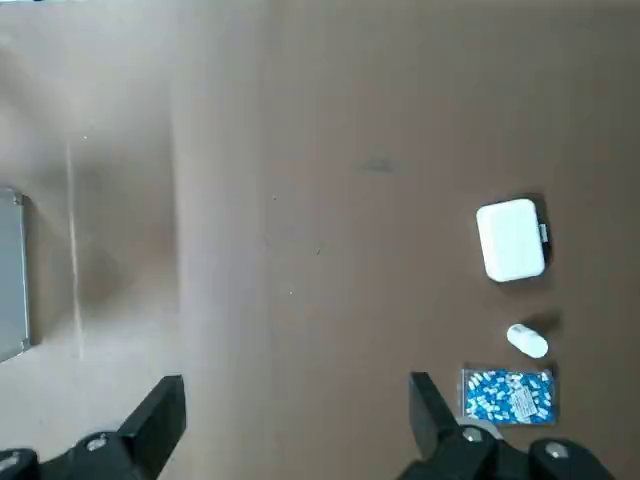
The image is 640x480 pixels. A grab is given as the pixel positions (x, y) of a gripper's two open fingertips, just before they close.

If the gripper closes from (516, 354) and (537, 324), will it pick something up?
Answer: Yes

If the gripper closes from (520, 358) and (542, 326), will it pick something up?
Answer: Yes

